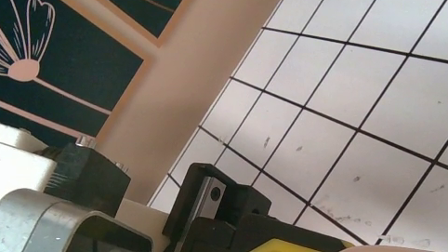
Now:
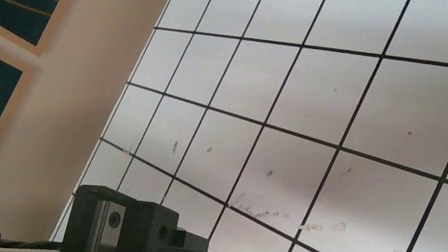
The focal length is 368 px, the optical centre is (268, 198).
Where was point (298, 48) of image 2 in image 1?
[404, 57]
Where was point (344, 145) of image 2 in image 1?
[440, 160]
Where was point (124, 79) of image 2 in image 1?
[227, 74]
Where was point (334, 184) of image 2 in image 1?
[423, 199]
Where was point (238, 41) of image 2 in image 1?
[342, 45]
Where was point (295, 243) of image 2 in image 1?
hidden
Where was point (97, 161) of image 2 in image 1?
[193, 147]
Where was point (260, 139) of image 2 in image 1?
[352, 144]
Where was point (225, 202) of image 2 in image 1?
[308, 201]
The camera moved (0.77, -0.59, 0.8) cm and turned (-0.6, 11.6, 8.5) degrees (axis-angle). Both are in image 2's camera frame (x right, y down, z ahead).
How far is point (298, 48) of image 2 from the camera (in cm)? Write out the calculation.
Match in image 1: (404, 57)
Lens distortion: small
Without the rotation = (404, 57) rotated by (0.6, -11.6, -8.5) degrees = (304, 47)
Parallax in x = 304 - 298 = 6 px, too small to triangulate
Depth by eye ≈ 41.9 cm
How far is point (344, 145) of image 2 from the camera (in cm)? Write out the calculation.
Match in image 1: (440, 160)
Lens distortion: small
Without the rotation = (440, 160) rotated by (0.6, -11.6, -8.5) degrees = (349, 141)
Parallax in x = 349 - 344 = 5 px, too small to triangulate
Depth by eye ≈ 35.5 cm
